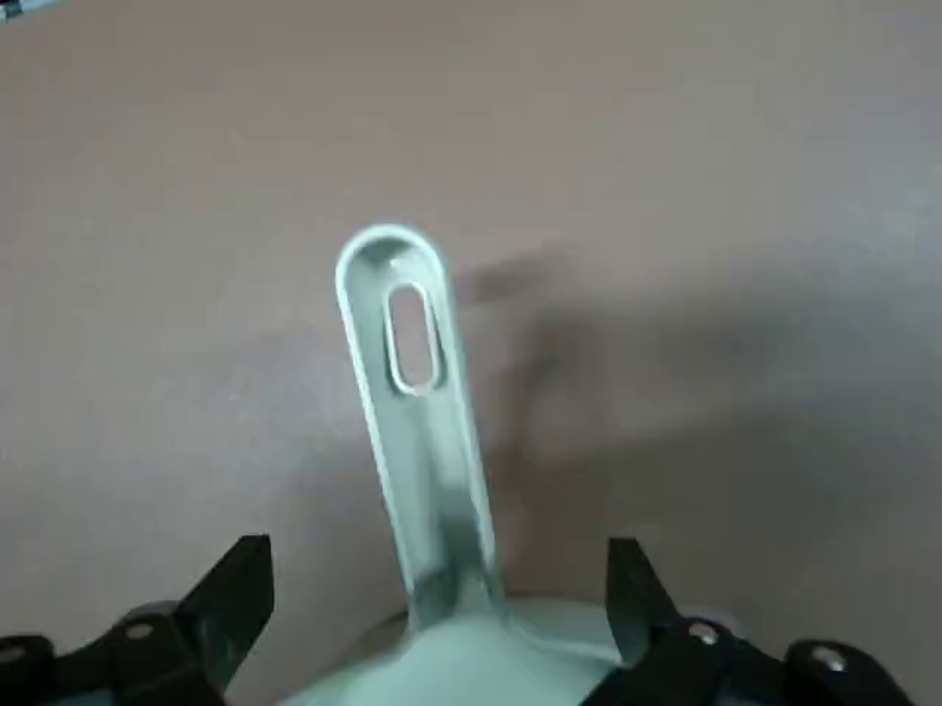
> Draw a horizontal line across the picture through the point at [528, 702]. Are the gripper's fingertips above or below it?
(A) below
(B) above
B
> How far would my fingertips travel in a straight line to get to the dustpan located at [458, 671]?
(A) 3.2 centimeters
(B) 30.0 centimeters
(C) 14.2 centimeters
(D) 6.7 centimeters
D
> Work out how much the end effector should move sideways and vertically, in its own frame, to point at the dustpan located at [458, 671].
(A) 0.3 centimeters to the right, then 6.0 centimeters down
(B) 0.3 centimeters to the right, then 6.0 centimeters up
A
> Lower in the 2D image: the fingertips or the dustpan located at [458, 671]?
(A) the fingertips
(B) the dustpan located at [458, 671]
B
